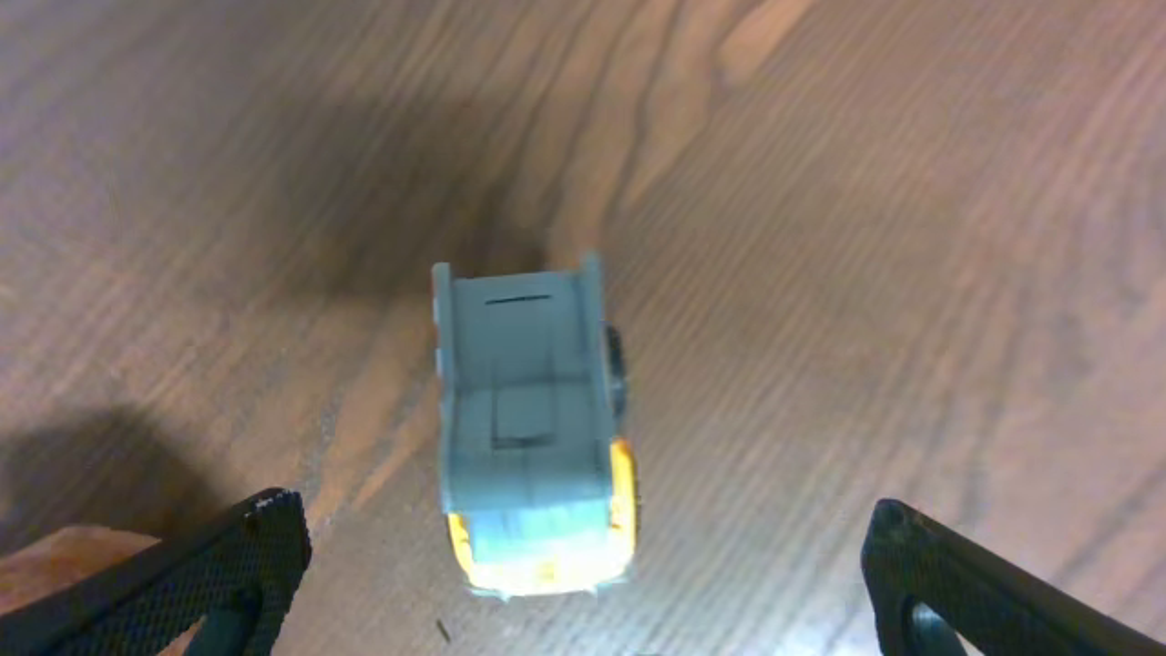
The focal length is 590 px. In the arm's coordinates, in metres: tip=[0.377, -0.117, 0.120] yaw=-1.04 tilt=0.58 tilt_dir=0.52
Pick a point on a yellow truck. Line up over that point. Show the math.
Yellow truck: pixel (538, 438)
Where the gripper would land: (575, 496)
Error right in the picture ≈ -0.010 m
Error up in the picture ≈ 0.014 m
Picture right, in the arm's axes = (cos(yaw), sin(yaw)) = (cos(-1.04), sin(-1.04)) = (0.506, -0.862)
Picture up, in the arm's axes = (-sin(yaw), cos(yaw)) = (0.862, 0.506)
Move = error right × picture right + error up × picture up = -0.010 × (0.506, -0.862) + 0.014 × (0.862, 0.506) = (0.007, 0.016) m
Target = tip + move = (0.377, -0.117) + (0.007, 0.016) = (0.384, -0.101) m
Length of the move = √(0.007² + 0.016²) = 0.017 m
Lined up before moving (within 0.02 m)? 0.017 < 0.02, so yes
